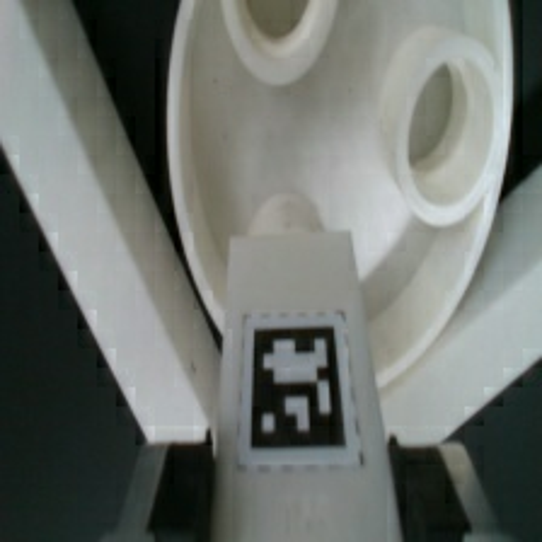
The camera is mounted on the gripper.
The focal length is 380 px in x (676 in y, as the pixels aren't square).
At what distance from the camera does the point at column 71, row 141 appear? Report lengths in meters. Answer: Its depth is about 0.114 meters.
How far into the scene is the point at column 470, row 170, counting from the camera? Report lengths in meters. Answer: Maybe 0.134 meters.
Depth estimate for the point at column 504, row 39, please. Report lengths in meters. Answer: Its depth is about 0.128 meters.
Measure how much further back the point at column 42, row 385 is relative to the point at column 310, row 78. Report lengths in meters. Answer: Something like 0.026 meters.
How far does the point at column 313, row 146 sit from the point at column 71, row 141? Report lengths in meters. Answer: Around 0.080 meters, point to point.
